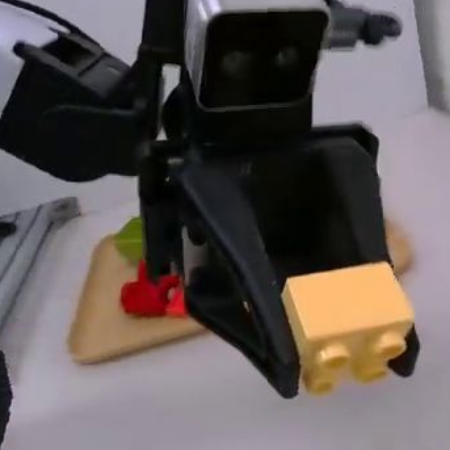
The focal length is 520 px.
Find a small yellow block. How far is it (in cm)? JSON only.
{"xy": [349, 314], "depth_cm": 13.9}
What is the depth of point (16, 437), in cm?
47.1
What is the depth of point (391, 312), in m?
0.141
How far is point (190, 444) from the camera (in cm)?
41.0
